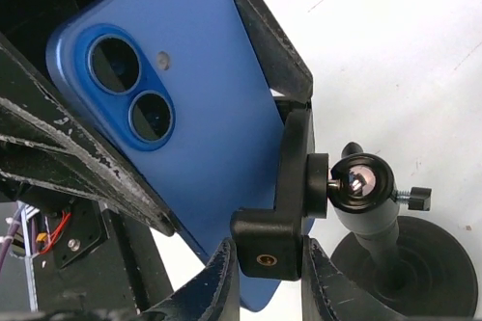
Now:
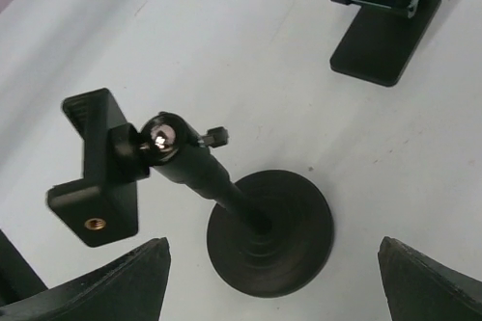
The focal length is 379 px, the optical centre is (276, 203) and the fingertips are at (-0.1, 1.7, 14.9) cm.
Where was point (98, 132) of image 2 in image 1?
[299, 158]
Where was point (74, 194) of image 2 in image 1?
[263, 225]
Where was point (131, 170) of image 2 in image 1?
[311, 205]
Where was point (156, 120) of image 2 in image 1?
[358, 160]
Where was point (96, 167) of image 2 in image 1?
[290, 200]
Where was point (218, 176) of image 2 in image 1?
[391, 232]
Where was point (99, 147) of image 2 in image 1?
[294, 176]
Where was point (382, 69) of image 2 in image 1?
out of view
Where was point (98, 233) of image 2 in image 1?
[265, 268]
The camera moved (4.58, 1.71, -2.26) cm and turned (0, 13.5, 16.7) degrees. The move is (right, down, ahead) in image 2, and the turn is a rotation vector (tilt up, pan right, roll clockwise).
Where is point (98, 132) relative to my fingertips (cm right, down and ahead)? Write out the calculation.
Match in image 1: (299, 158)
Lens distortion: small
With the camera's turn undone = (299, 158) rotated by (0, -13.5, -16.7) degrees = (196, 166)
Disparity in x = 196 - 98 = 98 px
Pixels from centre = 196 - 276 = -80 px
Depth = (focal length * move right - pixels from centre * move ahead) / disparity = (379 * 4.58 - (-80) * (-2.26)) / 98 = (1735.82 - 180.8) / 98 = 1555.02 / 98 = 15.9 cm
Right of the camera = (x - centre x) * depth / focal length = (98 - 276) * 15.9 / 379 = -7.5 cm
Down from the camera = (y - centre y) * depth / focal length = (132 - 203) * 15.9 / 379 = -3.0 cm
Offset = (right, down, depth) - fingertips = (-7.5, -3.0, 15.9) - (-0.1, 1.7, 14.9) = (-7.4, -4.7, 1.0) cm
Is that point where the fingertips would close? no
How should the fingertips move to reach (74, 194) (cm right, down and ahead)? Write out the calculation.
Match in image 1: (263, 225)
Lens distortion: small
With the camera's turn undone = (263, 225) rotated by (0, -13.5, -16.7) degrees = (180, 242)
Disparity in x = 180 - 74 = 106 px
Pixels from centre = 180 - 276 = -96 px
Depth = (focal length * move right - pixels from centre * move ahead) / disparity = (379 * 4.58 - (-96) * (-2.26)) / 106 = (1735.82 - 216.96) / 106 = 1518.86 / 106 = 14.3 cm
Right of the camera = (x - centre x) * depth / focal length = (74 - 276) * 14.3 / 379 = -7.6 cm
Down from the camera = (y - centre y) * depth / focal length = (194 - 203) * 14.3 / 379 = -0.3 cm
Offset = (right, down, depth) - fingertips = (-7.6, -0.3, 14.3) - (-0.1, 1.7, 14.9) = (-7.5, -2.0, -0.6) cm
Is that point where the fingertips would close? no
